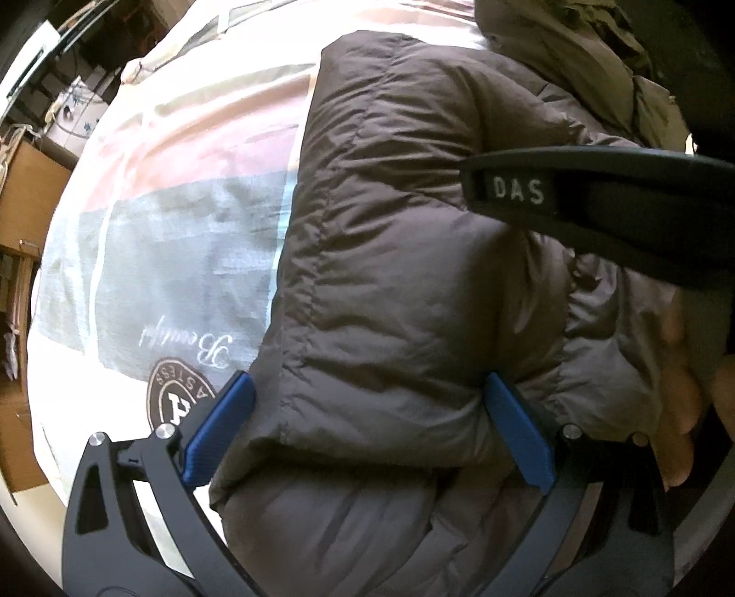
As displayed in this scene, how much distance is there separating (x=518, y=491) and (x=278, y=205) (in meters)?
0.218

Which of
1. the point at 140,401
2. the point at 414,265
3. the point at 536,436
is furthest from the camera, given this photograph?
the point at 140,401

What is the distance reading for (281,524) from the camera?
0.095 metres

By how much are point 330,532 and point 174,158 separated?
10.87 inches

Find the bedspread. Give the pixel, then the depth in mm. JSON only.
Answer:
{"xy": [184, 257], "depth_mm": 162}

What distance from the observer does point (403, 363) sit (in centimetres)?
9.4

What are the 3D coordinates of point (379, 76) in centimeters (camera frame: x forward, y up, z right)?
(10.7, 10.4, 0.6)

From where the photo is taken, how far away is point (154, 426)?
0.146 metres

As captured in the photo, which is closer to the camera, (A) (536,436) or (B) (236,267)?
(A) (536,436)

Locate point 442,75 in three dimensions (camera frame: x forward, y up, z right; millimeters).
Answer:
(101, 104, 36)

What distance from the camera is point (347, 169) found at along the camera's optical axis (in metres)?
0.105

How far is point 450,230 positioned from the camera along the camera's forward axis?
0.099m

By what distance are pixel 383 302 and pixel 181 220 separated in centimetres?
16.4

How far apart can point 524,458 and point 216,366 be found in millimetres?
164

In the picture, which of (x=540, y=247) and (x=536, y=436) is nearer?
(x=536, y=436)

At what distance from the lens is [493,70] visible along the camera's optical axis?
10.7cm

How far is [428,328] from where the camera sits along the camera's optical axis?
95 millimetres

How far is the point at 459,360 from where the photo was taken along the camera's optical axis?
96 mm
